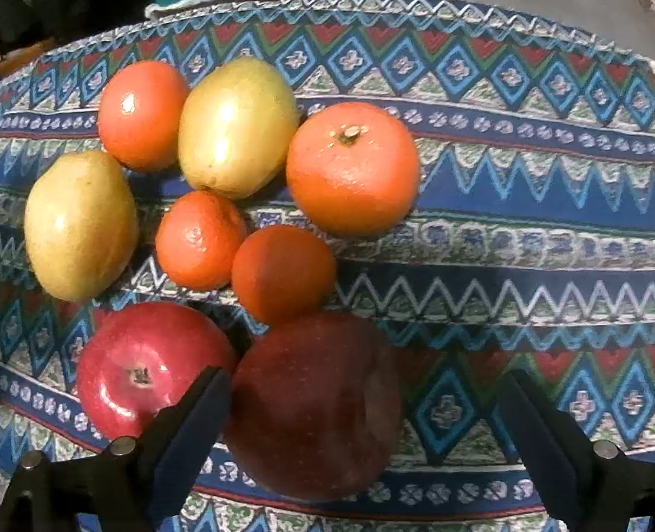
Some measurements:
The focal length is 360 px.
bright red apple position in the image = (144, 364)
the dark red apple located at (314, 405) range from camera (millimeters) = 105
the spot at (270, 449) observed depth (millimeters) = 105
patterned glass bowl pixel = not found
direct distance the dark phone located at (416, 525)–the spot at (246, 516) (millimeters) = not in this picture
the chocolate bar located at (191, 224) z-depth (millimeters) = not found
